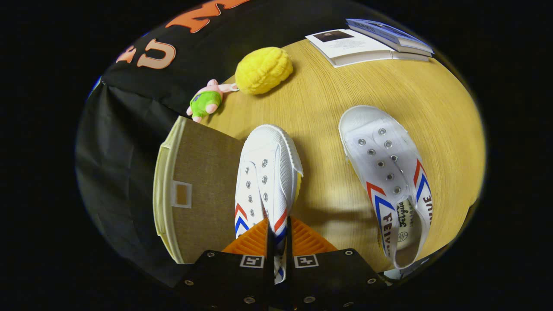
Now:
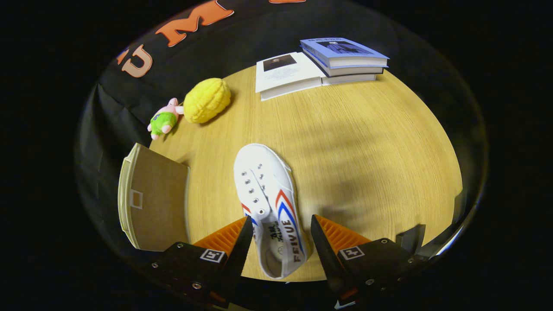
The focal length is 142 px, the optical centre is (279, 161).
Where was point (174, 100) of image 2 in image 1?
[214, 81]
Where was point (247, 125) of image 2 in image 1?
[331, 91]
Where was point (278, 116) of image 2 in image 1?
[366, 82]
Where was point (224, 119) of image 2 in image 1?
[294, 87]
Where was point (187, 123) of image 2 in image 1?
[236, 99]
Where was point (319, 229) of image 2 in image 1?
on the gripper
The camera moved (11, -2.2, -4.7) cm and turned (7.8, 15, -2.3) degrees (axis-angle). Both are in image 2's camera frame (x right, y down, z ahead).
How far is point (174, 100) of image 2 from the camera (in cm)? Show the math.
Same point in image 1: (214, 81)
Lens distortion: too large to triangulate
Depth by eye ≈ 53.5 cm
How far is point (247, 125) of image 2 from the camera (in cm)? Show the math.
Same point in image 1: (331, 91)
Lens distortion: too large to triangulate
Depth by eye ≈ 30.2 cm
